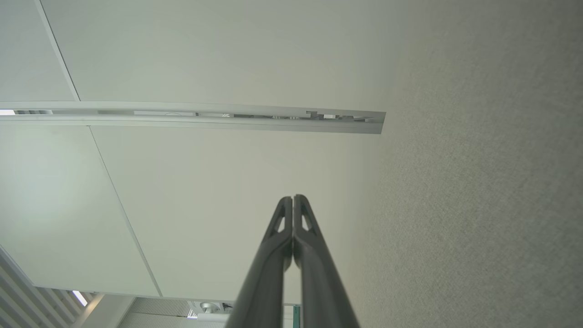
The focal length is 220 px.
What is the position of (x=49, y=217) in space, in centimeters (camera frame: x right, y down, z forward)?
(-98.1, 14.1, 87.2)

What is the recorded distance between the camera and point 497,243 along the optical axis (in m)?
0.155

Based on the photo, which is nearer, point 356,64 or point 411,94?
point 411,94

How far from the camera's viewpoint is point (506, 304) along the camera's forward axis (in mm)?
145

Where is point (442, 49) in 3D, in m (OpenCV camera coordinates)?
(0.160, -0.141, 0.232)

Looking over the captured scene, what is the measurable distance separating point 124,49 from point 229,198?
1.840 feet

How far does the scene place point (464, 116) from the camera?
0.192 m

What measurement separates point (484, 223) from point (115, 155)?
1.000 m

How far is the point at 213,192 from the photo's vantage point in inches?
33.86

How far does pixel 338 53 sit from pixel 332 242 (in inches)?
26.96

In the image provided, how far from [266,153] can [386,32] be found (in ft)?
1.619

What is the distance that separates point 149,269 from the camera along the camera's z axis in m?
1.056

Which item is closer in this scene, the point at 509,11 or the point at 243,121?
the point at 509,11

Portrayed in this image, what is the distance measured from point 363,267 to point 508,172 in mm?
351

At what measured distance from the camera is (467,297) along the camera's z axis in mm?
178

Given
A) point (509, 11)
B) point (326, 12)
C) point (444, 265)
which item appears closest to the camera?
point (509, 11)

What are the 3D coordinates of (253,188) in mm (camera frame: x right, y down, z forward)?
(-142, 22, 845)

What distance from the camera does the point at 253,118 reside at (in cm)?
73.0

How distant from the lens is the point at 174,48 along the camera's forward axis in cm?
63.3

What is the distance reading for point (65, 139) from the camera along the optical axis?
721 millimetres

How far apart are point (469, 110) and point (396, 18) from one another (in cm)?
55.5

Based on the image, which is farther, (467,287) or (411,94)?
(411,94)

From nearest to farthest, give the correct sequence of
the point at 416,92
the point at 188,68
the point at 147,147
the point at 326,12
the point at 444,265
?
the point at 444,265 → the point at 416,92 → the point at 326,12 → the point at 188,68 → the point at 147,147
